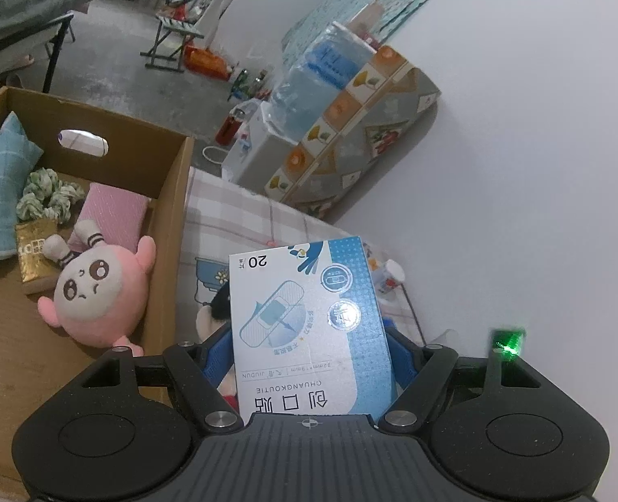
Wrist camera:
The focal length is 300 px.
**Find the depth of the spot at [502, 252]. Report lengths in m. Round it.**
0.49 meters

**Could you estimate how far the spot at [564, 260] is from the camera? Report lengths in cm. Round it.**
38 centimeters

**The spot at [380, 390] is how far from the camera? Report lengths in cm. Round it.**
11 centimeters

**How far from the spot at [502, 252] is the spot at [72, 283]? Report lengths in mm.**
632 millimeters

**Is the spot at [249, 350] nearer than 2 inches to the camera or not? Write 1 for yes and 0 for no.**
0

